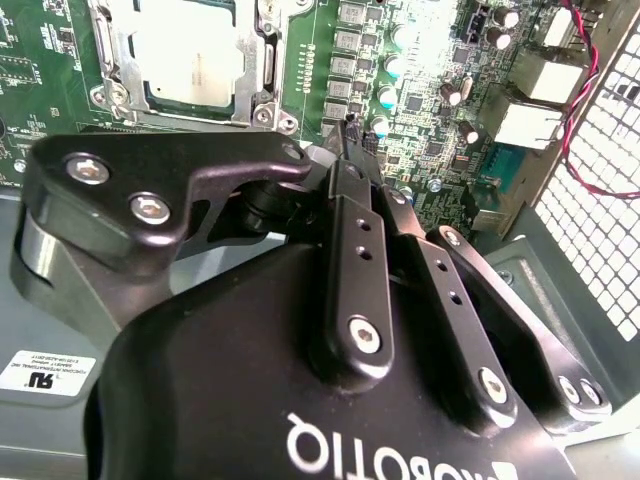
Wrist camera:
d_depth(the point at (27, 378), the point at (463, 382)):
72 mm
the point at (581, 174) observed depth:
152 mm
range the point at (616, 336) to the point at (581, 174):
62 mm
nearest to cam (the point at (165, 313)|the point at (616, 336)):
the point at (165, 313)
